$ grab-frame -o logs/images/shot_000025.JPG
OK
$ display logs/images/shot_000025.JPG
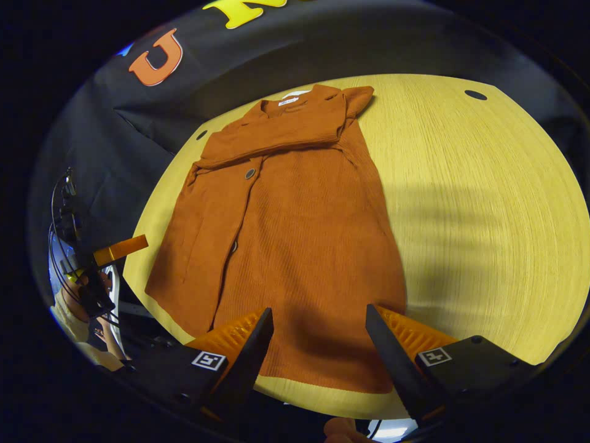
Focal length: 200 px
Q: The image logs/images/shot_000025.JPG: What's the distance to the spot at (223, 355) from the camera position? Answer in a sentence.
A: The camera's distance to the spot at (223, 355) comes out to 6.8 centimeters.
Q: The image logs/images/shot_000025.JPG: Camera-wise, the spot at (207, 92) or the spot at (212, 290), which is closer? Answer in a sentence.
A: Of the spot at (207, 92) and the spot at (212, 290), nearest the camera position is the spot at (212, 290).
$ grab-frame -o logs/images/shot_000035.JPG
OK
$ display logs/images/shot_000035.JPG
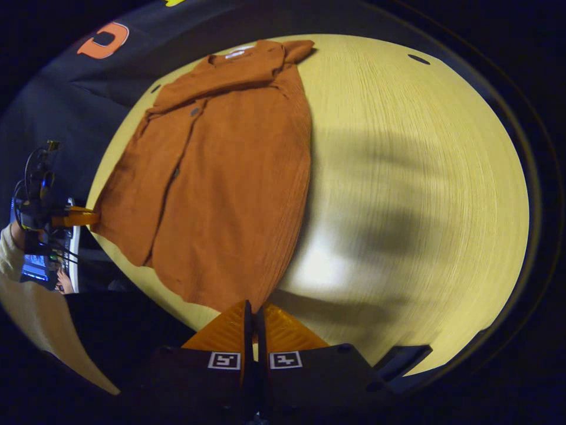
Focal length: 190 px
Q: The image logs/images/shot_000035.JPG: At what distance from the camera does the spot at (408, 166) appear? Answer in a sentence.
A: The spot at (408, 166) has a depth from the camera of 14.8 centimeters.
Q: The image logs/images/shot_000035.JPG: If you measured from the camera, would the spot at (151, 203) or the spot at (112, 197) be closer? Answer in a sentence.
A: Measured from the camera, the closer of the spot at (151, 203) and the spot at (112, 197) is the spot at (151, 203).
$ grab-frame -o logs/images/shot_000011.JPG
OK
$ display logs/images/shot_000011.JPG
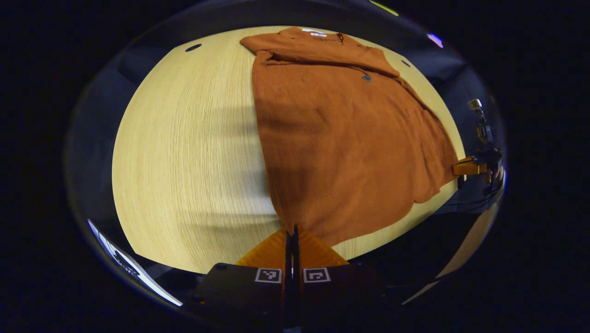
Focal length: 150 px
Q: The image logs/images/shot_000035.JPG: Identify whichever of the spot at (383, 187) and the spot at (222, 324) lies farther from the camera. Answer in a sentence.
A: Ranking the spot at (383, 187) and the spot at (222, 324) by depth, the farther comes out as the spot at (383, 187).
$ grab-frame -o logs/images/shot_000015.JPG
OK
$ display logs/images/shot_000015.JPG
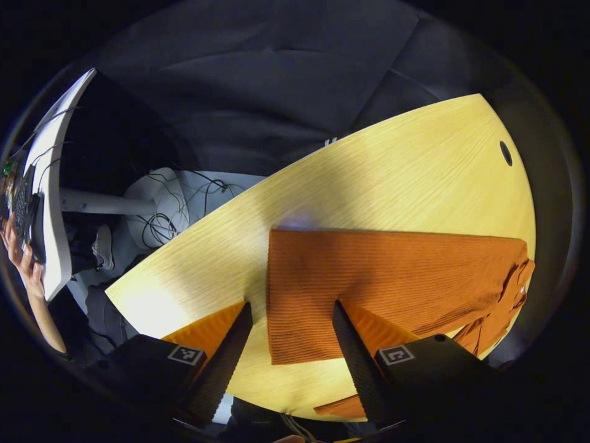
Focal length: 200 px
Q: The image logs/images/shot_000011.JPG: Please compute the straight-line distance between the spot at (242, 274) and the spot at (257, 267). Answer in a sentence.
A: The actual distance between the spot at (242, 274) and the spot at (257, 267) is close to 1.6 centimeters.
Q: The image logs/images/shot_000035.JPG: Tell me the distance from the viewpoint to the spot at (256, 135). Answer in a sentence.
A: The depth of the spot at (256, 135) is 20.1 centimeters.
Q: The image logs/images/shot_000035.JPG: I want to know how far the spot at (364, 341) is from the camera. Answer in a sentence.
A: Seen from the camera, the spot at (364, 341) lies at a depth of 11.8 centimeters.
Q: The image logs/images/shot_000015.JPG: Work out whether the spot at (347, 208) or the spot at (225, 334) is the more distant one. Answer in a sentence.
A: Looking at the spot at (347, 208) and the spot at (225, 334), the one further back is the spot at (347, 208).
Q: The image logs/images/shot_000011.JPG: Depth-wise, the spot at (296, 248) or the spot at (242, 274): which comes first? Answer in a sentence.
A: In the depth comparison of the spot at (296, 248) and the spot at (242, 274), the closer one is the spot at (242, 274).
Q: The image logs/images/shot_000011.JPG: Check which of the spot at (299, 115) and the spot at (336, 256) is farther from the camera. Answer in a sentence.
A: Between the spot at (299, 115) and the spot at (336, 256), the greater distance from the camera belongs to the spot at (299, 115).
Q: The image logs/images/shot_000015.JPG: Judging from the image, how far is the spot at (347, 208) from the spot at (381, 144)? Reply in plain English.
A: Straight-line distance, the spot at (347, 208) to the spot at (381, 144): 7.0 centimeters.
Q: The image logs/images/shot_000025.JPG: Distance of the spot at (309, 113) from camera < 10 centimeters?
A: No.
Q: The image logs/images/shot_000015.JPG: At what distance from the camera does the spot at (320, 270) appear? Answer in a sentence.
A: The photo places the spot at (320, 270) at a depth of 13.1 centimeters.
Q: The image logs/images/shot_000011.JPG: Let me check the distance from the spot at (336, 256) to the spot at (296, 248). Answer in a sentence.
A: distance from the spot at (336, 256) to the spot at (296, 248) is roughly 3.2 centimeters
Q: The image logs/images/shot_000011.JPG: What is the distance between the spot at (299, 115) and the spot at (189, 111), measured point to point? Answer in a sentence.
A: The distance from the spot at (299, 115) to the spot at (189, 111) is 16.3 centimeters.
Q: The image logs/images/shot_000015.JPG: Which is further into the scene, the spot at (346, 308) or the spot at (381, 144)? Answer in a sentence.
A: When the spot at (346, 308) and the spot at (381, 144) are compared by camera distance, the farther is the spot at (381, 144).
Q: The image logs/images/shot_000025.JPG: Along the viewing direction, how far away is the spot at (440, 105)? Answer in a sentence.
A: Measured from the camera, the spot at (440, 105) is 22.4 centimeters away.
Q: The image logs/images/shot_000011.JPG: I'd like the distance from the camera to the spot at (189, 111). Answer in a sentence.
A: The spot at (189, 111) has a depth from the camera of 16.0 centimeters.
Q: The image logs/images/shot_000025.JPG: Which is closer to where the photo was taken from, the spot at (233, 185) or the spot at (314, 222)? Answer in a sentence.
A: From the camera's viewpoint, the closer of the spot at (233, 185) and the spot at (314, 222) is the spot at (314, 222).
